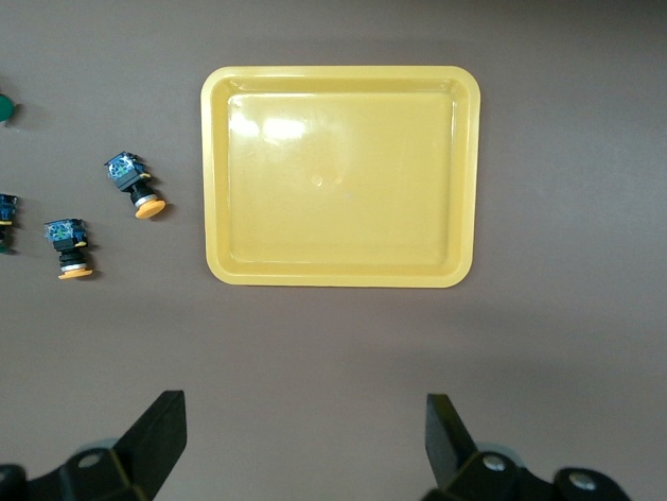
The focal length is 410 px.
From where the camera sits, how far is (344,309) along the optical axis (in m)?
0.551

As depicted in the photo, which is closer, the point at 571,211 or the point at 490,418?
the point at 571,211

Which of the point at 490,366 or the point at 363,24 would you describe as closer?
the point at 363,24

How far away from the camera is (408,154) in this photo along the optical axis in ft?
1.705

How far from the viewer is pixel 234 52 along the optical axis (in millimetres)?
515

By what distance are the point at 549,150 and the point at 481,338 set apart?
0.257 m

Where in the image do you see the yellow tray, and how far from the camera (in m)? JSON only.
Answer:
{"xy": [341, 176], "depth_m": 0.527}

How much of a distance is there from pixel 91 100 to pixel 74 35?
81 millimetres

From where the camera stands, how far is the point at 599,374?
1.788ft

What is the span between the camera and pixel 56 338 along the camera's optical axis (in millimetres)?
577

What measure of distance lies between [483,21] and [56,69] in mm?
542

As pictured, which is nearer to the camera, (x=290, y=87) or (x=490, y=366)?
(x=290, y=87)

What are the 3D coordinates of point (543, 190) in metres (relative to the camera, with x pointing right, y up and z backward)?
(0.267, 0.076, -0.518)

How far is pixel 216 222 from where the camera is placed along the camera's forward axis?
52.0cm

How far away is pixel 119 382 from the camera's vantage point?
0.580 m

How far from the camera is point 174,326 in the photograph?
566 mm

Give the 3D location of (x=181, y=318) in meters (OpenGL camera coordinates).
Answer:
(-0.209, -0.094, -0.564)

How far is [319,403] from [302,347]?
85 millimetres
